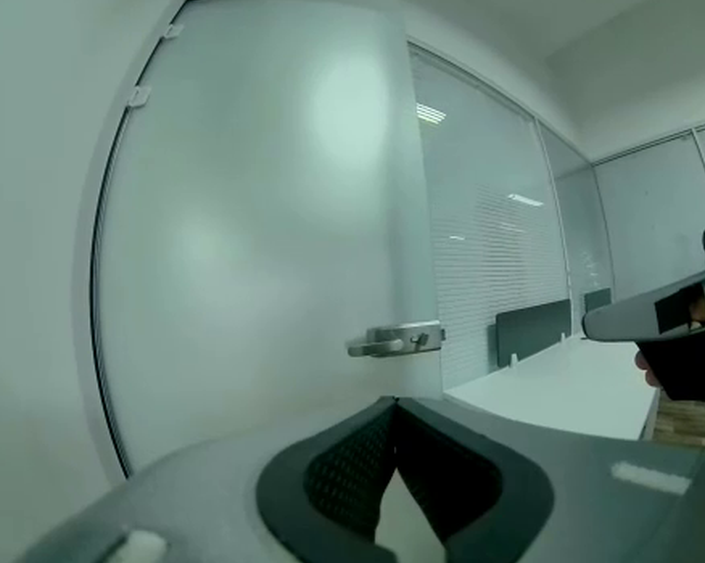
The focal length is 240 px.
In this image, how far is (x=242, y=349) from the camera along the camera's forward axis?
0.598 metres

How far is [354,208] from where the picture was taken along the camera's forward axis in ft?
2.426

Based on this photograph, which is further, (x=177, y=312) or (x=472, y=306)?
(x=472, y=306)

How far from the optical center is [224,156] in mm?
617

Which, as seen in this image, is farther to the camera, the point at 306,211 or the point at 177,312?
the point at 306,211

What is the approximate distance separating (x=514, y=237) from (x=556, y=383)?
0.703 metres

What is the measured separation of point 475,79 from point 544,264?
45.65 inches

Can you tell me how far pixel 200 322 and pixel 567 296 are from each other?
181.0 centimetres

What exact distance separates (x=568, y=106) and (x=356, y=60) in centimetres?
249.4

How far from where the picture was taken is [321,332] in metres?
0.672

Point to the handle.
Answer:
(398, 343)

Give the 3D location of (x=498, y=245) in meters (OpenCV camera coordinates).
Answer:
(0.642, -0.165, 0.953)

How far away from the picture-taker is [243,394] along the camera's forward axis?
0.586m

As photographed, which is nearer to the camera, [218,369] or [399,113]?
[218,369]

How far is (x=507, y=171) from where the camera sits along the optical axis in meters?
1.047

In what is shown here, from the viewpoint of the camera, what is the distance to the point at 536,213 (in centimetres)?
110.8

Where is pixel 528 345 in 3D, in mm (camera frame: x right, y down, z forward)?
(784, 291, 900)

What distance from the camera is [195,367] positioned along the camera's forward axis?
554 millimetres
